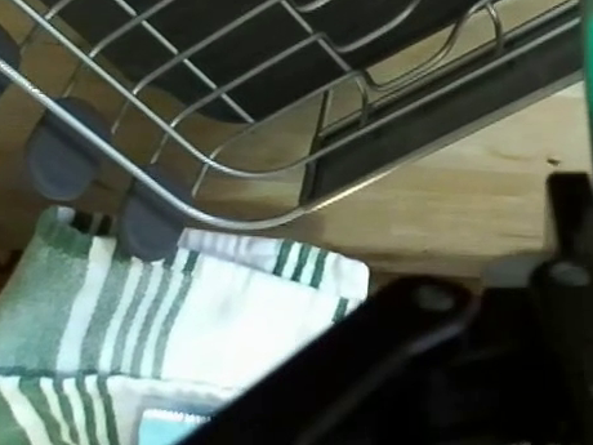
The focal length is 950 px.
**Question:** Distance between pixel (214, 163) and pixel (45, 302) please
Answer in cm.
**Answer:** 11.7 centimetres

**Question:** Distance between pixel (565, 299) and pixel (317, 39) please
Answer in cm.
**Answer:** 40.8 centimetres

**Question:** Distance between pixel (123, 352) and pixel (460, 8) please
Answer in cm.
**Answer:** 26.6 centimetres

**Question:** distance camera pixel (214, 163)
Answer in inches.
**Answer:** 21.5 inches

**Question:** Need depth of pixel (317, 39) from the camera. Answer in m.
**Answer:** 0.511 metres

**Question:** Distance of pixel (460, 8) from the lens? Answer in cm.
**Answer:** 48.4 centimetres

